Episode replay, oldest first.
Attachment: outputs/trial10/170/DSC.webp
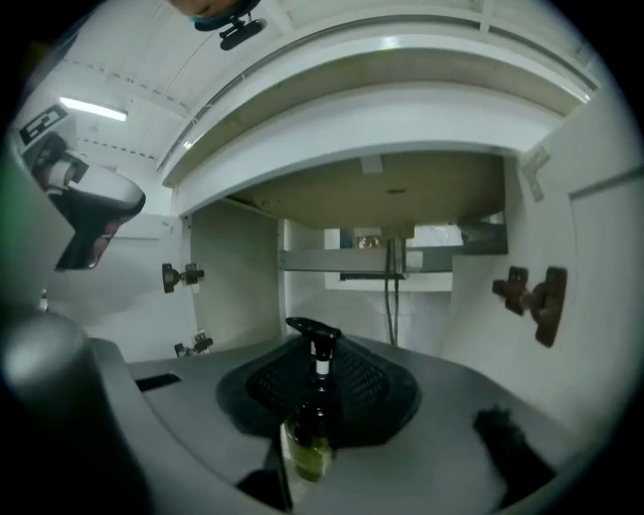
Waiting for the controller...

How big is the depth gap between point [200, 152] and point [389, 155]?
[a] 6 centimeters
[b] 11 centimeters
[a] 6 centimeters
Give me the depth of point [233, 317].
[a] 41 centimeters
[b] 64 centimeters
[a] 41 centimeters
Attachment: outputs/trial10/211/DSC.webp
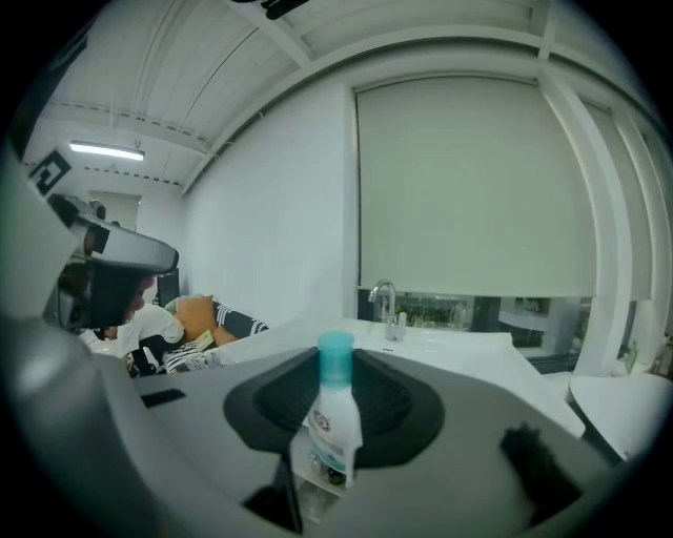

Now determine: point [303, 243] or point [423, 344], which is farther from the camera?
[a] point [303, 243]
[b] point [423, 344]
[a] point [303, 243]
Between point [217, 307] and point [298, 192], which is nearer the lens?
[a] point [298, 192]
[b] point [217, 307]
[a] point [298, 192]
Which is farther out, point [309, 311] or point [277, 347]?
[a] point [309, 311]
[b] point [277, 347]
[a] point [309, 311]
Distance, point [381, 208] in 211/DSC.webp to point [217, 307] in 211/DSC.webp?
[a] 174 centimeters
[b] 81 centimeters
[a] 174 centimeters
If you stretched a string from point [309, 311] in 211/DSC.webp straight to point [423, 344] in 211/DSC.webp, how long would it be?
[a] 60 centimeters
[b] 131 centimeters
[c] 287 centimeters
[a] 60 centimeters
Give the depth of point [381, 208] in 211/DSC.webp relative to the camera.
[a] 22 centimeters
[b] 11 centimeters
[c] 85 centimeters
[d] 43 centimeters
[c] 85 centimeters
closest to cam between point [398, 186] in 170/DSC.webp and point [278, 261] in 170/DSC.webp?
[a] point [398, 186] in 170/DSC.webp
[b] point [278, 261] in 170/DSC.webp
[a] point [398, 186] in 170/DSC.webp
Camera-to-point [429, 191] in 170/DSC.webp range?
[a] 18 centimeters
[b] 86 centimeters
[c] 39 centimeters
[a] 18 centimeters
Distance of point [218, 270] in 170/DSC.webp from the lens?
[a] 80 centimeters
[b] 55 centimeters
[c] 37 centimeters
[c] 37 centimeters
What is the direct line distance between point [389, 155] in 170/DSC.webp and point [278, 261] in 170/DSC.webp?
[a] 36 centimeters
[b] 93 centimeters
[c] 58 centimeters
[c] 58 centimeters
